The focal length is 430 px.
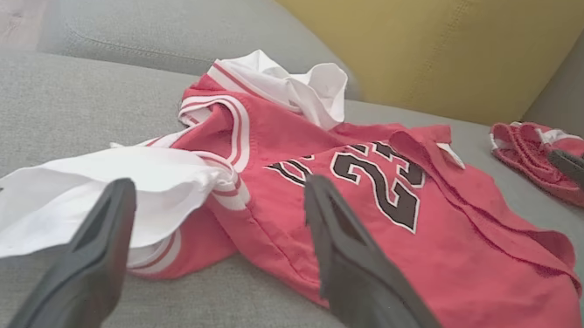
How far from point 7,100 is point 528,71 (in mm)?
824

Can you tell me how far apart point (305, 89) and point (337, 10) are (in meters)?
0.64

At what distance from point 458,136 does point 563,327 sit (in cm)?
30.8

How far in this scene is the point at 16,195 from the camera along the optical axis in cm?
18.8

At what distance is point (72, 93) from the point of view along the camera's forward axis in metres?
0.34

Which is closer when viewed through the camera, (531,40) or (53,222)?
(53,222)

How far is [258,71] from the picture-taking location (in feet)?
1.22

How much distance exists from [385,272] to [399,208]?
0.914 feet

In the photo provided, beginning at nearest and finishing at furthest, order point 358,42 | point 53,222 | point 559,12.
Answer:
point 53,222, point 559,12, point 358,42

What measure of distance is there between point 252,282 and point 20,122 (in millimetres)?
199

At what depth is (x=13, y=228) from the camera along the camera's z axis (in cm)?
18.3

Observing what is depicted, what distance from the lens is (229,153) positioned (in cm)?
32.7

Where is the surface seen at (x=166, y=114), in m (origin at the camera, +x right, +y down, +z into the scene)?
(-0.109, -0.041, 0.359)

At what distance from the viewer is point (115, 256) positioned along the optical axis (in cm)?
7.9

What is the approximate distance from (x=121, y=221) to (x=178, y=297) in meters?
0.15

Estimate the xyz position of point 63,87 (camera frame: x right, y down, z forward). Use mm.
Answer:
(-198, -65, 341)

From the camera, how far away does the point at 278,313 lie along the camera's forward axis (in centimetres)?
23.9

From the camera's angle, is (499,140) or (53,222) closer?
(53,222)

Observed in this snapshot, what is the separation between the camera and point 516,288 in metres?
0.32

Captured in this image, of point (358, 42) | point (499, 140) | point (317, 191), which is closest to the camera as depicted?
point (317, 191)

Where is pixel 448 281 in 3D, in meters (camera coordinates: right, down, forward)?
(0.100, 0.077, 0.309)

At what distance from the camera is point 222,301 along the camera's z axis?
0.23 m
